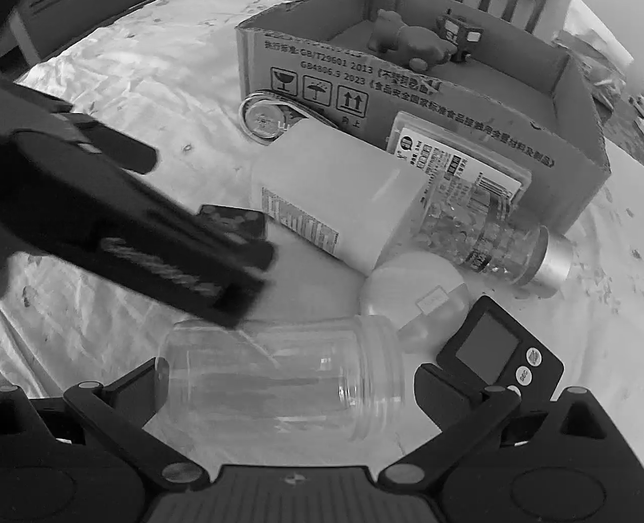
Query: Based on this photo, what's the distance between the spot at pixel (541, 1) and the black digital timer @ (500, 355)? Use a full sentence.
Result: distance from the spot at pixel (541, 1) to the black digital timer @ (500, 355) is roughly 1229 mm
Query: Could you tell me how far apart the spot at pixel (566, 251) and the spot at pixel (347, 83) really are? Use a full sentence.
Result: The 3D distance between the spot at pixel (566, 251) and the spot at pixel (347, 83) comes to 160 mm.
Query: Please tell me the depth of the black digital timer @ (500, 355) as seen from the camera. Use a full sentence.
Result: The depth of the black digital timer @ (500, 355) is 179 mm.
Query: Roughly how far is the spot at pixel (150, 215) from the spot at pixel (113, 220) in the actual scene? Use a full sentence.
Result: The distance of the spot at pixel (150, 215) from the spot at pixel (113, 220) is about 12 mm.
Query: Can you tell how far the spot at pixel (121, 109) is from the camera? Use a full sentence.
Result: The distance between the lens and the spot at pixel (121, 109) is 266 mm.
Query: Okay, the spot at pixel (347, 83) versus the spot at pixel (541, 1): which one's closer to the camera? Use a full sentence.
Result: Looking at the spot at pixel (347, 83) and the spot at pixel (541, 1), what sits nearer the lens is the spot at pixel (347, 83).
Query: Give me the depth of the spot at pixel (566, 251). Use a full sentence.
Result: The camera sees the spot at pixel (566, 251) at a depth of 180 mm.
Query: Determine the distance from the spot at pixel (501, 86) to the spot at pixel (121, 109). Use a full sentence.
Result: The spot at pixel (121, 109) lies at a distance from the spot at pixel (501, 86) of about 365 mm.
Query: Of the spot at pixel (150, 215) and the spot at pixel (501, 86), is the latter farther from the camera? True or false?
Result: true
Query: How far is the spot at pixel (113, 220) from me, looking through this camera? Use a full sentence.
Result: The range from the camera to the spot at pixel (113, 220) is 84 mm.
